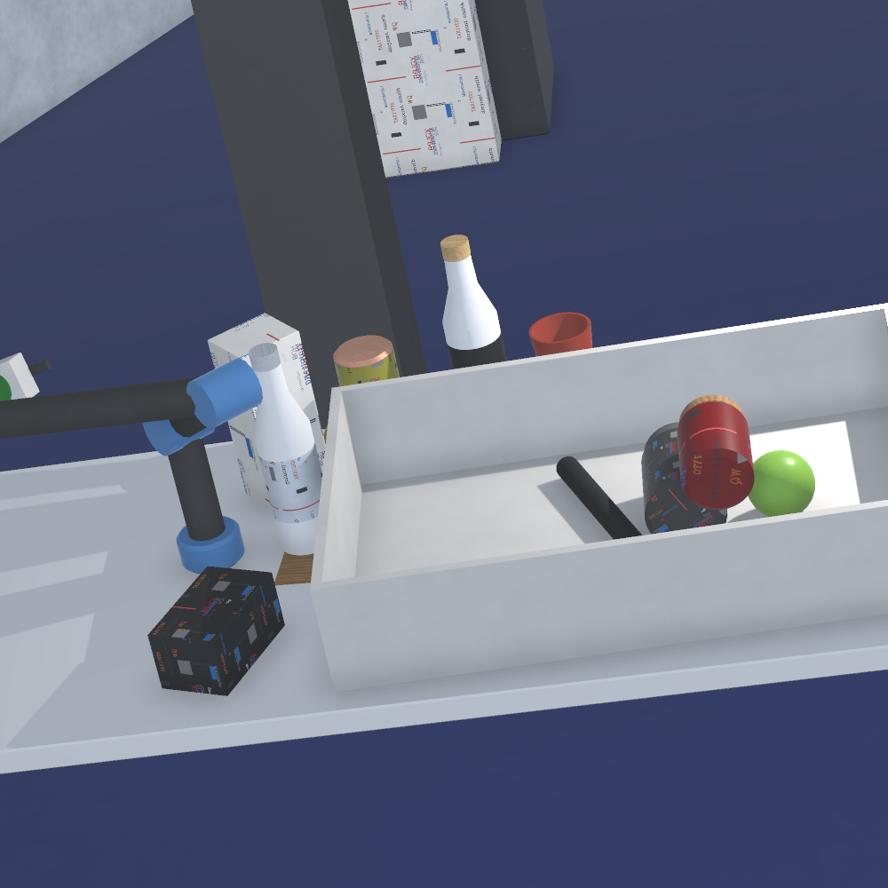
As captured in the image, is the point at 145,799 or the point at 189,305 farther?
the point at 189,305

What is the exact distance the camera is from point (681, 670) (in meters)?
3.026

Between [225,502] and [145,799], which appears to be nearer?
[225,502]

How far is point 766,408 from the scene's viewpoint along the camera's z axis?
3375 millimetres

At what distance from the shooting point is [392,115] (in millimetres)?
6066

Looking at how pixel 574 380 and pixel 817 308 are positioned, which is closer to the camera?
pixel 574 380

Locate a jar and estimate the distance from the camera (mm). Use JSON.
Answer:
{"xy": [715, 453], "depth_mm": 3078}

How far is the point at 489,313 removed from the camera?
341.0 centimetres

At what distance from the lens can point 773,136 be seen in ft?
19.617

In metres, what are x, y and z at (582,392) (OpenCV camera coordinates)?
(0.147, -0.055, 3.370)

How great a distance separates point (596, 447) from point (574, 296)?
2.177 m

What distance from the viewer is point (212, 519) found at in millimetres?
3323

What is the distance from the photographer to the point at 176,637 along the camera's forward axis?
311.8 centimetres

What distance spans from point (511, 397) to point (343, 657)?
16.83 inches

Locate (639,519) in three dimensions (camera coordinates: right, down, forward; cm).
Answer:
(20.1, 7.8, 326.5)

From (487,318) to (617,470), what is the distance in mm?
218

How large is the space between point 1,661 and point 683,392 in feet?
2.520

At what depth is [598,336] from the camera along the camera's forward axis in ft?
17.780

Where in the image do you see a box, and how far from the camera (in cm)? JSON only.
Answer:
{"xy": [216, 630], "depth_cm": 311.4}
